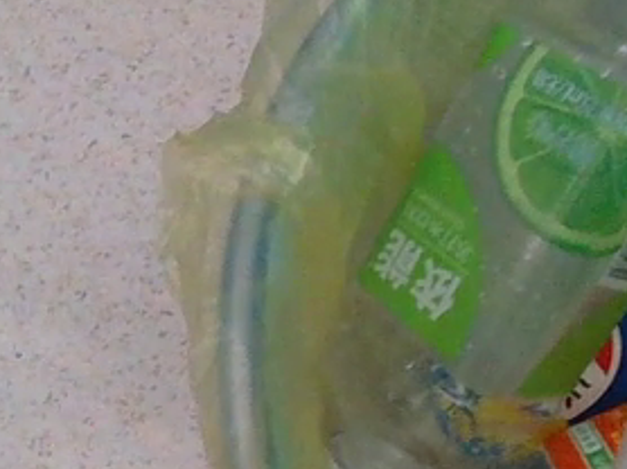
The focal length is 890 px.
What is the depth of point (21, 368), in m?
0.43
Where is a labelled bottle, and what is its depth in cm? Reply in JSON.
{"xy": [573, 154], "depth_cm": 19.0}
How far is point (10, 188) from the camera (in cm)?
47.2
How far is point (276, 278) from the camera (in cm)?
15.0
